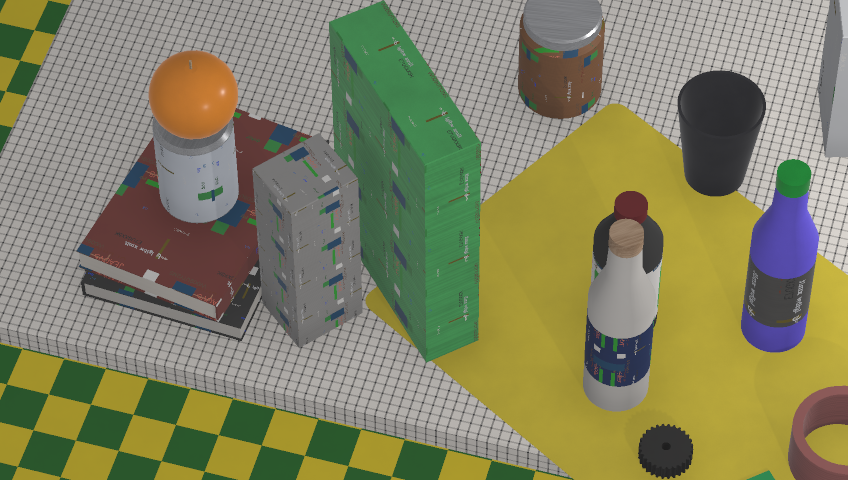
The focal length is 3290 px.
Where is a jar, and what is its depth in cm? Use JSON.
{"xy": [561, 56], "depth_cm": 312.8}
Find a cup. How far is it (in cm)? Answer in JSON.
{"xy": [719, 129], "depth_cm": 316.0}
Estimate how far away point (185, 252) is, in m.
3.06
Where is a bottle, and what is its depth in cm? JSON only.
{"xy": [781, 264], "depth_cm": 293.1}
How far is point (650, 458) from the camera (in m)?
2.95
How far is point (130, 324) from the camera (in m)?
3.06
